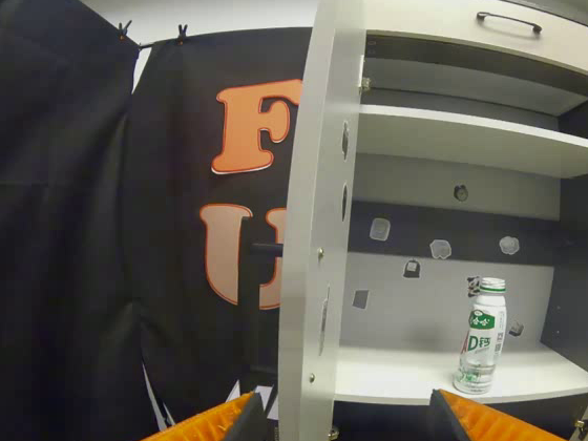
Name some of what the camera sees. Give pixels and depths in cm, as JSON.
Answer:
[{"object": "bottle", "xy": [481, 335], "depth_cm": 38.8}]

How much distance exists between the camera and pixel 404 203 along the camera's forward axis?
68.8 cm

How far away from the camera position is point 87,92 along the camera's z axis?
0.785m

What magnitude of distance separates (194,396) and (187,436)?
1.061 meters

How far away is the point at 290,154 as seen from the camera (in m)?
0.905

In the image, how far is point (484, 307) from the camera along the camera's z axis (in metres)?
0.395

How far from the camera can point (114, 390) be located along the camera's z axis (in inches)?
29.32

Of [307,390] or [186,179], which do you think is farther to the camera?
[186,179]

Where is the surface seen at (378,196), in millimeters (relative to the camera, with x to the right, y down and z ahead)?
(179, -59, 700)

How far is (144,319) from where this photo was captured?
897 mm

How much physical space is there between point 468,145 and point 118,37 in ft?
3.708

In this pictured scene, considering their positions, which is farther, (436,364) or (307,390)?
(436,364)

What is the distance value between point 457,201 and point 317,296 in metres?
0.575

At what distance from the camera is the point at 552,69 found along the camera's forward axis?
39.3 cm

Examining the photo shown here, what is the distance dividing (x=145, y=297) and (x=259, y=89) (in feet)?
2.529

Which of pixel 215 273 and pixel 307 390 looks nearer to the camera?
pixel 307 390

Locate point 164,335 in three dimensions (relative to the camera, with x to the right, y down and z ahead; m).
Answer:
(-0.406, 0.381, 0.913)

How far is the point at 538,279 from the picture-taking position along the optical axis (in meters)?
0.605
